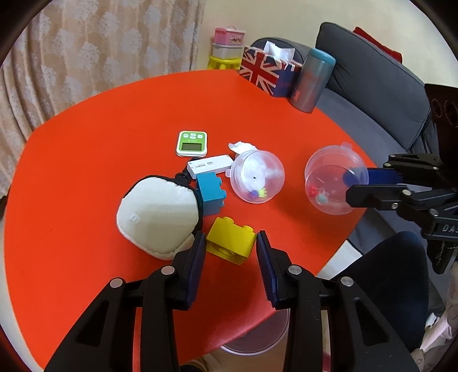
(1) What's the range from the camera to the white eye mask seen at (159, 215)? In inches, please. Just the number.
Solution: 6.0
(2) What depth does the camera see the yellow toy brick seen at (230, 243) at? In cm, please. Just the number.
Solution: 11.5
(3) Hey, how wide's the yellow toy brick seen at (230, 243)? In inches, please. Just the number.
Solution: 1.3
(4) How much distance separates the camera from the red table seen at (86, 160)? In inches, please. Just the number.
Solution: 7.4
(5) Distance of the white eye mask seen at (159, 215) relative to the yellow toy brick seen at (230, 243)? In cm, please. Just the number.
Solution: 7.8
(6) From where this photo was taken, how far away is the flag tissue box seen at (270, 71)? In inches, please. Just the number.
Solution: 13.3
